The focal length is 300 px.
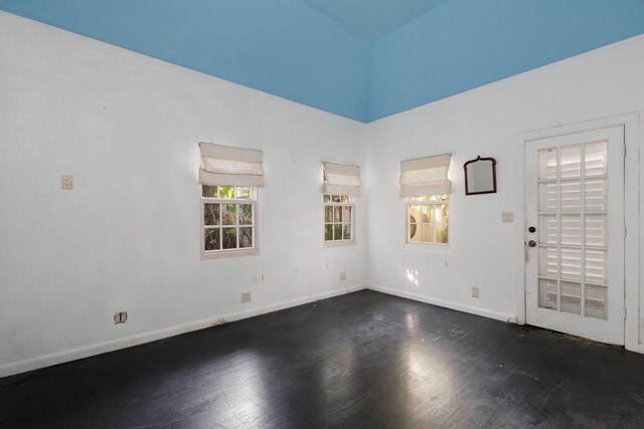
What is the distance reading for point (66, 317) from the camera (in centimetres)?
277

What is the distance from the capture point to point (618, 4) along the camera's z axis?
271 cm

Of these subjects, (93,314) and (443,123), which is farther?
(443,123)

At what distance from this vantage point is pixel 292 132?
4.37 m

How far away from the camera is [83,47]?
9.40 feet

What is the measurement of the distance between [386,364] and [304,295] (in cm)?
200

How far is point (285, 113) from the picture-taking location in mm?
4285

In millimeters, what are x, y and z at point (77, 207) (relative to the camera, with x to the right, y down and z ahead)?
(-2267, -65, 2830)

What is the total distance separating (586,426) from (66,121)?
15.1 ft

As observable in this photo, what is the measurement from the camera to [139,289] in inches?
124

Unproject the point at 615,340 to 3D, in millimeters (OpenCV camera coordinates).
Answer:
(2858, 1226, 2969)

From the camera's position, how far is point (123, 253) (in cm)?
305

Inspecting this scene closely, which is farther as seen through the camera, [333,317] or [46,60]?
[333,317]

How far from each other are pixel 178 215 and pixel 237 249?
2.74ft

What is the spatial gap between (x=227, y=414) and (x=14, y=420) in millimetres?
1360

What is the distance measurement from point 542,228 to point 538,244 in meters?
0.19

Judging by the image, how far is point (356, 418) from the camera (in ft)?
6.42

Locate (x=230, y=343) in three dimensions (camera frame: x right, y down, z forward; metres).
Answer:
(-0.94, 1.33, 3.14)

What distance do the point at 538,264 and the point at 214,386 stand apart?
3569mm

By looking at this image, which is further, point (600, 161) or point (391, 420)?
point (600, 161)

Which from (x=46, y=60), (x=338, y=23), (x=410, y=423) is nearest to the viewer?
(x=410, y=423)

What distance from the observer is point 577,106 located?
10.4ft

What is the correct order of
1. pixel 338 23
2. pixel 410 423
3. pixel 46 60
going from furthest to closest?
pixel 338 23
pixel 46 60
pixel 410 423
